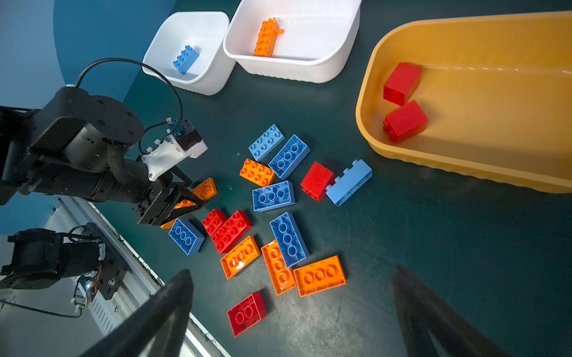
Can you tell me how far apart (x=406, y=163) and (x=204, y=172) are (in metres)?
0.36

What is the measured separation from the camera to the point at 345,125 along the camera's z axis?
1.060ft

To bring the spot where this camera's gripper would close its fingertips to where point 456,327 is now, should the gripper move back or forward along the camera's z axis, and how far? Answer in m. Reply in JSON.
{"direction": "back", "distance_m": 0.032}

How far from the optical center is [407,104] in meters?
0.27

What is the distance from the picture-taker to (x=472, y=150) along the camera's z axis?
250 millimetres

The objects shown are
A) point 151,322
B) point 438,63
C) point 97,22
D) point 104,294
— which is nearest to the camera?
point 151,322

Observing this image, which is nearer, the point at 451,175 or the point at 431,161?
the point at 431,161

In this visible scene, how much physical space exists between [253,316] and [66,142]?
0.967 ft

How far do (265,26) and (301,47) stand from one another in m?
0.09

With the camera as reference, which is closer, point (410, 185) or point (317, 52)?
point (410, 185)

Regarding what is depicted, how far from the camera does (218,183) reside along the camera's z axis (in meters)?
0.39

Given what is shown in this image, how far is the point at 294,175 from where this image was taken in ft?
1.09

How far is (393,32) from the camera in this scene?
0.855 feet

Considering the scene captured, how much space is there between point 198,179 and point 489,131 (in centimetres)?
46.5

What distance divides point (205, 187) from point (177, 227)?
8.8cm

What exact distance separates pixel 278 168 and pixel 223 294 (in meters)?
0.21

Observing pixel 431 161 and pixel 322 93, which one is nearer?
pixel 431 161

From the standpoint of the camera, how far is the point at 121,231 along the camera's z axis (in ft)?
1.51

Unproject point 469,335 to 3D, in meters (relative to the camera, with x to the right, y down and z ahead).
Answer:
(0.056, 0.047, 0.061)

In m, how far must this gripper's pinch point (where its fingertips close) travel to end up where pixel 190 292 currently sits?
0.05

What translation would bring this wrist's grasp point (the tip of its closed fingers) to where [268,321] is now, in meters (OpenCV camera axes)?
(-0.024, 0.151, 0.193)

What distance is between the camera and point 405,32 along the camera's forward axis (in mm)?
261

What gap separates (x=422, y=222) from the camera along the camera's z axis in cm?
25.1

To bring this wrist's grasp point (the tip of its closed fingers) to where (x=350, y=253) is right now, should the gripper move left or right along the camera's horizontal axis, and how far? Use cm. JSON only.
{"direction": "right", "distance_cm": 8.9}

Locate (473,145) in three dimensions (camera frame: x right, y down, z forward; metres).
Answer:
(0.237, -0.030, 0.251)

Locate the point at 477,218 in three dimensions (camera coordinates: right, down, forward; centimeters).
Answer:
(22.3, 5.1, 23.2)

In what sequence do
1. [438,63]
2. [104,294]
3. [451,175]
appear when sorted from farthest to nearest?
[104,294] > [438,63] > [451,175]
